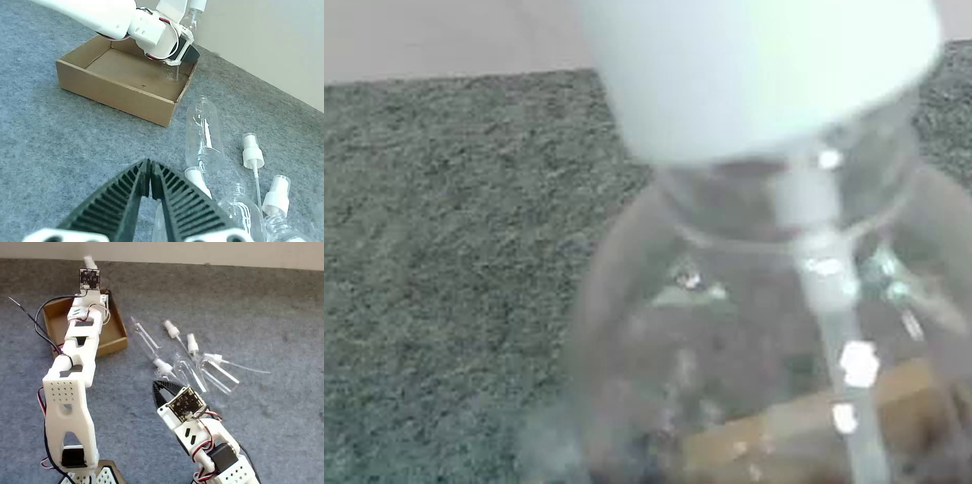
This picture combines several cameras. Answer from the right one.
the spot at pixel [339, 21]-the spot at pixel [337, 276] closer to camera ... the spot at pixel [337, 276]
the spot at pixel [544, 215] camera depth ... 0.21 m
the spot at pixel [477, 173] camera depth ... 0.22 m
